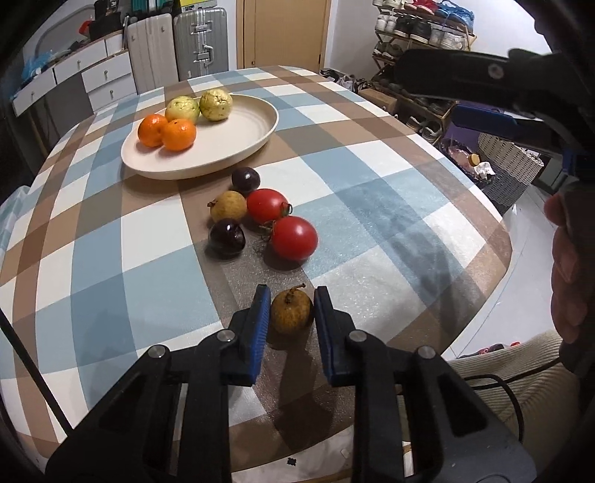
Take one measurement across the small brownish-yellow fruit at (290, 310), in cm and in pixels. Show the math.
Real span: about 2.5 cm
Edge pixels: (283, 290), (298, 333)
Apparent span = sqrt((298 - 283)^2 + (333 - 290)^2) = 46 px
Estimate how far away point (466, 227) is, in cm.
22.3
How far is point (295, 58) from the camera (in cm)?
219.0
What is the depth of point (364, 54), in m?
1.87
